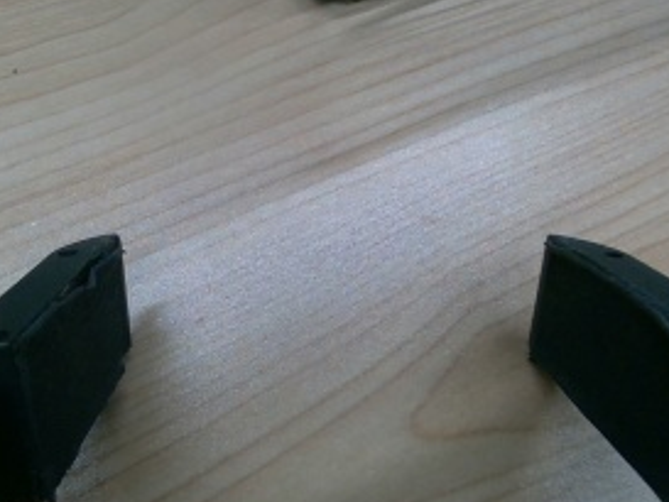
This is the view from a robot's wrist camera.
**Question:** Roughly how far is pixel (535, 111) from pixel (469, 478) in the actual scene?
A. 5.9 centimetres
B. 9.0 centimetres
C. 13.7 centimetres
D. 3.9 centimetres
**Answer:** B

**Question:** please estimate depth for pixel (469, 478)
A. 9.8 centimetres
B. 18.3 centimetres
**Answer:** A

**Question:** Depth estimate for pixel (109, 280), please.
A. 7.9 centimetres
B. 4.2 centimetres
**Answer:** A

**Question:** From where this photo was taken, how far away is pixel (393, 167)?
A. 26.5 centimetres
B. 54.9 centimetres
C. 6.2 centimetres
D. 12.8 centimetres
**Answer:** D

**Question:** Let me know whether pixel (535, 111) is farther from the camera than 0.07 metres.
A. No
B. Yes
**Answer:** B

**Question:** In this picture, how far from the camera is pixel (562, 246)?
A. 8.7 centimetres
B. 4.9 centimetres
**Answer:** A

